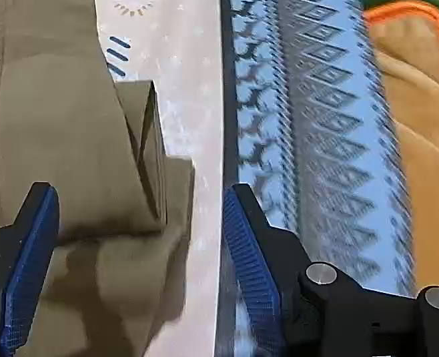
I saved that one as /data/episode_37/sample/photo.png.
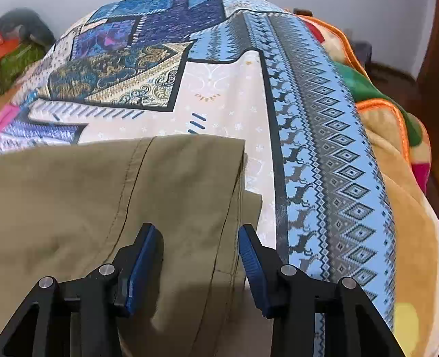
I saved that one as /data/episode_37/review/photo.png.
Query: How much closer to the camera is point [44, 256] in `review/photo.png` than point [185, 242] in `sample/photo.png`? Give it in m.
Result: 0.093 m
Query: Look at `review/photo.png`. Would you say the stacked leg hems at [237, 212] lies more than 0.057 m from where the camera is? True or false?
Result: true
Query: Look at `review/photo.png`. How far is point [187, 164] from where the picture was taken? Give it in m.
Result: 0.124 m
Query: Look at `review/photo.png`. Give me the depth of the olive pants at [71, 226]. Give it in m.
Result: 0.100 m
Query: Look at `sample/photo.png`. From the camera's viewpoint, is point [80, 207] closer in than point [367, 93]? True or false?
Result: true
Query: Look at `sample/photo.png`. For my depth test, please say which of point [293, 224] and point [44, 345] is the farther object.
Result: point [293, 224]
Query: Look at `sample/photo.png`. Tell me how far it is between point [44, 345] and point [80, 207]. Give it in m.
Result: 0.058 m
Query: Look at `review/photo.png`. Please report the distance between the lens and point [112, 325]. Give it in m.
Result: 0.048 m
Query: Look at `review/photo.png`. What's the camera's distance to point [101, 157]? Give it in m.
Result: 0.120 m
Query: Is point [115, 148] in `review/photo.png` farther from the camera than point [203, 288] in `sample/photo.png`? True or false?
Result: false
